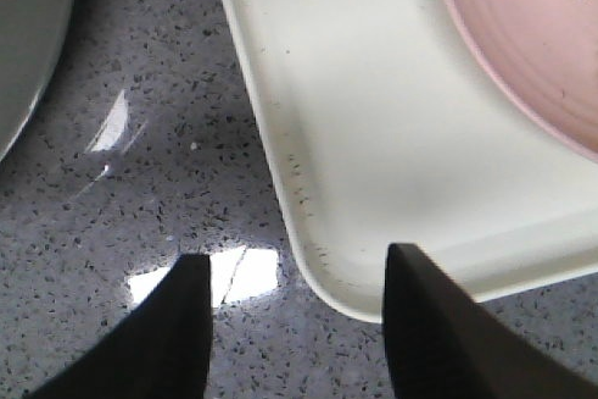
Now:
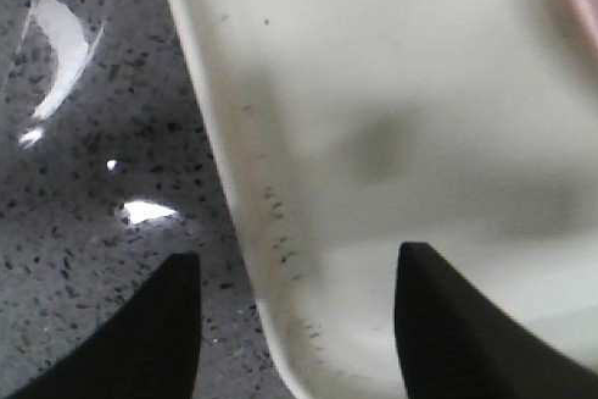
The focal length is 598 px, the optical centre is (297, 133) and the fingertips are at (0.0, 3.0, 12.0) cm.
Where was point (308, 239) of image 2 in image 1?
[317, 191]
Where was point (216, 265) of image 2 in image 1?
[257, 210]
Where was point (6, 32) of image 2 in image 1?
[131, 62]
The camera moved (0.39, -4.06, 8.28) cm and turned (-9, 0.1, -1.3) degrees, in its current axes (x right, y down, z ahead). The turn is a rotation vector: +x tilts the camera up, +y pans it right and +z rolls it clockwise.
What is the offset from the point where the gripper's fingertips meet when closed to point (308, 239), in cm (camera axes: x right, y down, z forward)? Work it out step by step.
Match in image 1: (317, 191)
Lens distortion: small
With the camera's turn undone = (317, 191) rotated by (9, -0.1, 1.3) degrees = (316, 97)
Parallax in y = 97 − 239 = -142 px
Pixels from centre = 97 − 133 = -36 px
Depth = (focal length × move down − pixels from centre × move ahead) / parallax = (598 × (-4.06) − (-36) × 8.28) / (-142) = (-2427.88 − (-298.08)) / (-142) = -2129.8 / (-142) = 15.0 cm
Right of the camera = (x − centre x) × depth / focal length = (308 − 297) × 15.0 / 598 = 0.3 cm
Down from the camera = (y − centre y) × depth / focal length = (239 − 133) × 15.0 / 598 = 2.7 cm
From the fingertips = (right, down, depth) − fingertips = (0.3, 2.7, 15.0) − (0.0, 3.0, 12.0) = (0.3, -0.3, 3.0) cm
Between the fingers? no
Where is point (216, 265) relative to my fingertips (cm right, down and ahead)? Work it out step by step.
Match in image 1: (257, 210)
Lens distortion: small
With the camera's turn undone = (257, 210) rotated by (9, -0.1, 1.3) degrees = (256, 115)
Parallax in y = 115 − 265 = -150 px
Pixels from centre = 115 − 133 = -18 px
Depth = (focal length × move down − pixels from centre × move ahead) / parallax = (598 × (-4.06) − (-18) × 8.28) / (-150) = (-2427.88 − (-149.04)) / (-150) = -2278.84 / (-150) = 15.2 cm
Right of the camera = (x − centre x) × depth / focal length = (216 − 297) × 15.2 / 598 = -2.1 cm
Down from the camera = (y − centre y) × depth / focal length = (265 − 133) × 15.2 / 598 = 3.4 cm
From the fingertips = (right, down, depth) − fingertips = (-2.1, 3.4, 15.2) − (0.0, 3.0, 12.0) = (-2.1, 0.4, 3.2) cm
Between the fingers? no
